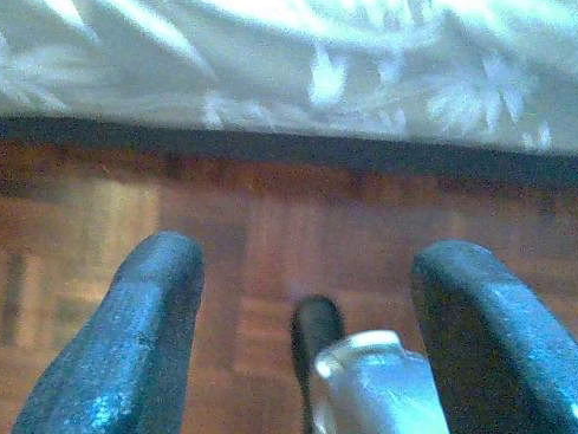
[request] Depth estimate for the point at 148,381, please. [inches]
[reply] About 2.3 inches.
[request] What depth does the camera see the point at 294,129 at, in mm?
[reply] It's roughly 432 millimetres from the lens.
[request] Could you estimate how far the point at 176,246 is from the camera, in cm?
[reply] Estimated at 9.2 centimetres.
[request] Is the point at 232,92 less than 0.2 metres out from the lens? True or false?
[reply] false
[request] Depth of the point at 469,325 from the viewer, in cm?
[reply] The point at 469,325 sits about 7.8 centimetres away.
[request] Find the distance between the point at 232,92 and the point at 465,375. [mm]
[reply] ~329 millimetres
